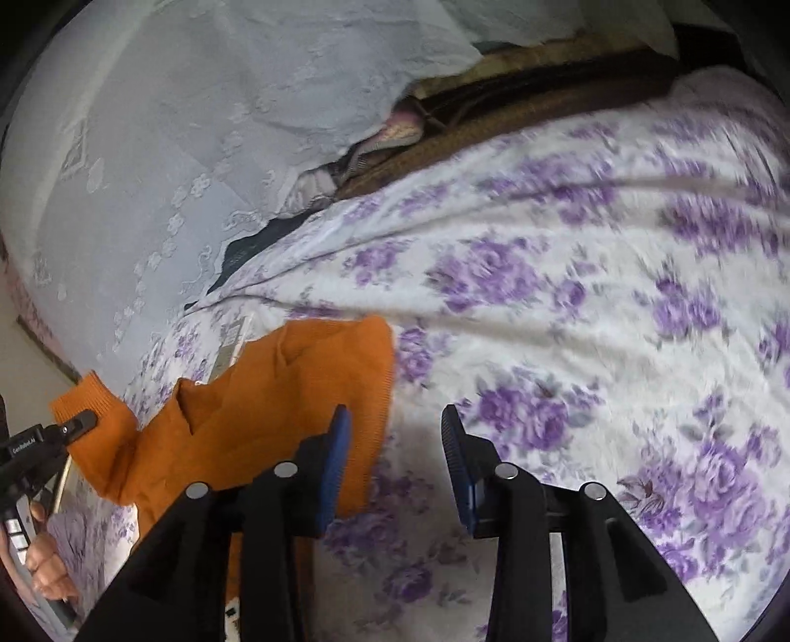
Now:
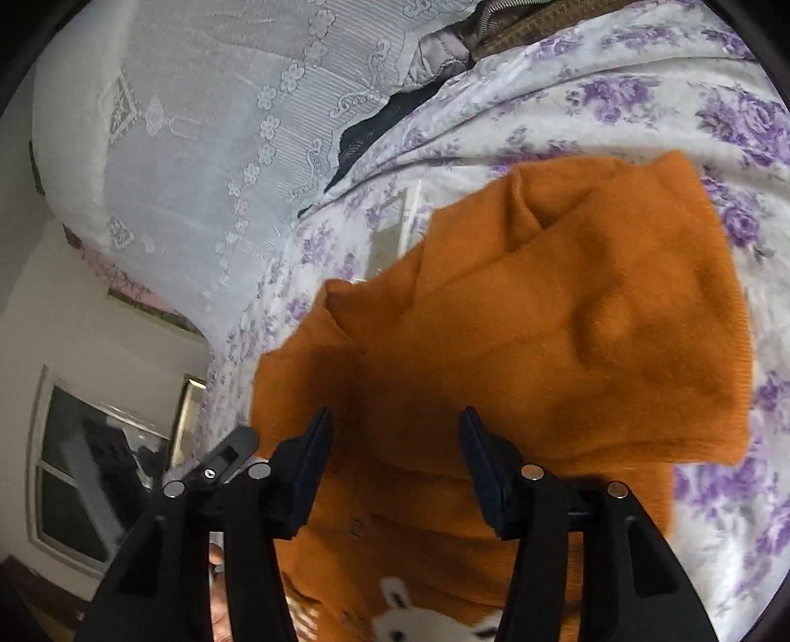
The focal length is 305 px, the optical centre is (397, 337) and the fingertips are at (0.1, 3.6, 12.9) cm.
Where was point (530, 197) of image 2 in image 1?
[284, 347]
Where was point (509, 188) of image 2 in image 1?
[277, 339]
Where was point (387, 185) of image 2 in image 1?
[237, 309]
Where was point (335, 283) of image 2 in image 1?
[185, 382]
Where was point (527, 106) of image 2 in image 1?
[322, 265]
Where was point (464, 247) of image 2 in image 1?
[250, 375]
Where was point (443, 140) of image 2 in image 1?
[272, 283]
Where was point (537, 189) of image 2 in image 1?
[289, 342]
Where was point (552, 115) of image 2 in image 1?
[333, 276]
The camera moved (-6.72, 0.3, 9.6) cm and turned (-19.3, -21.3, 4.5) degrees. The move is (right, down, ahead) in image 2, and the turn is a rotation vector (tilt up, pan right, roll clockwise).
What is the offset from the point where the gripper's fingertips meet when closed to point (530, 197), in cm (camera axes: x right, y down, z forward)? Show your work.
In image 1: (284, 347)
Lens distortion: too large to triangulate
Depth by eye ≈ 12.5 cm
Right of the camera ≈ 6.3 cm
Down from the camera ≈ -6.7 cm
From the fingertips = (right, down, depth) - fingertips = (6.3, -6.7, 12.5) - (0.1, 3.6, 12.9) = (6.2, -10.3, -0.4) cm
Between the fingers? no
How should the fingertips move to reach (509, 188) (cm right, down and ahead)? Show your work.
In image 1: (277, 339)
Lens distortion: too large to triangulate
Depth by eye ≈ 13.9 cm
Right of the camera ≈ 5.9 cm
Down from the camera ≈ -7.9 cm
From the fingertips = (right, down, depth) - fingertips = (5.9, -7.9, 13.9) - (0.1, 3.6, 12.9) = (5.8, -11.5, 1.0) cm
Between the fingers? no
